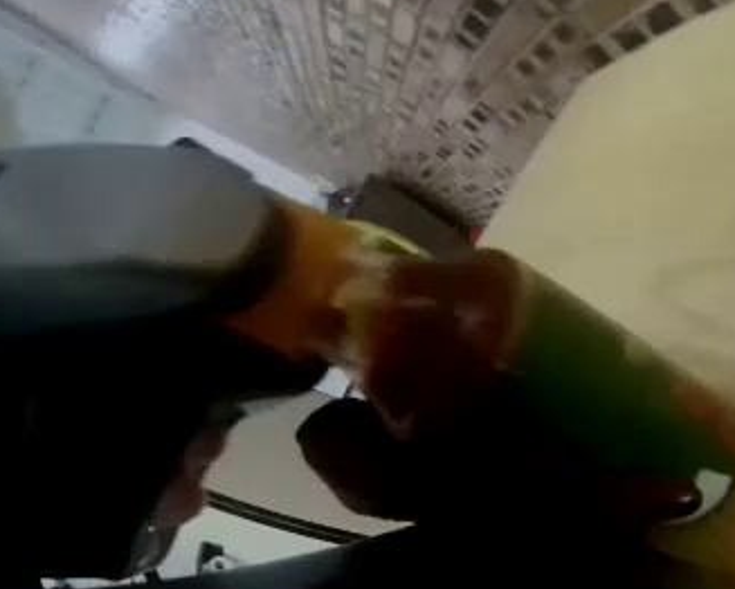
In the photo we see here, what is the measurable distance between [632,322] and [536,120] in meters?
0.690

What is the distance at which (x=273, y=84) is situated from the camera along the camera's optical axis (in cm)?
154.7

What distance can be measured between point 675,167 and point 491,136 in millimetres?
789

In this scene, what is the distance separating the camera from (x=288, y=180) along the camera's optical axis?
5.136 metres

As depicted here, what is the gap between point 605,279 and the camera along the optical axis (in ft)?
0.581

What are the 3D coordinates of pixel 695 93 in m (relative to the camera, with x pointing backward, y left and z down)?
(-0.173, -0.235, -0.179)

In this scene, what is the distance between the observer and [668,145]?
7.02 inches

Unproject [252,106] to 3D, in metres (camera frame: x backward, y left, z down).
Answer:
(-2.231, 0.790, -1.205)

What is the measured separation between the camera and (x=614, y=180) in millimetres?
224

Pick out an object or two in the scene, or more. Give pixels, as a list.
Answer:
- bottle [491, 345]

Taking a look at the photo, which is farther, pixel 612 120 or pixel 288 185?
pixel 288 185

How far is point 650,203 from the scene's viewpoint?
6.67 inches

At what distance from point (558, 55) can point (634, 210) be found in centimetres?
44.1

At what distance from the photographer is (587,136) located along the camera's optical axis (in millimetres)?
320

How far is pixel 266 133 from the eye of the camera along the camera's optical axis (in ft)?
9.935

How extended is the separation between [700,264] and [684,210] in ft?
0.156

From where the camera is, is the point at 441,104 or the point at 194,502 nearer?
the point at 194,502

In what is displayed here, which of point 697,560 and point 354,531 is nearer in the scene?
point 697,560
